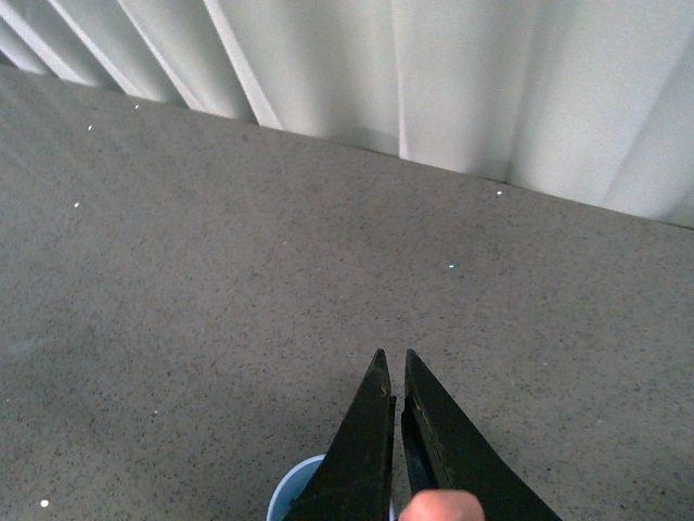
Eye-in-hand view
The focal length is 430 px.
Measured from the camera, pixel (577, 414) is 13.6 in away.
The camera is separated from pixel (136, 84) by 25.5 in.
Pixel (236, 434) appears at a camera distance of 15.3 in.
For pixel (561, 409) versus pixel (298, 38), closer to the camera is pixel (561, 409).
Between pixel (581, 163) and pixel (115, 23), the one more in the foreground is pixel (581, 163).
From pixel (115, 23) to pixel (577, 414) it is 26.4 in.
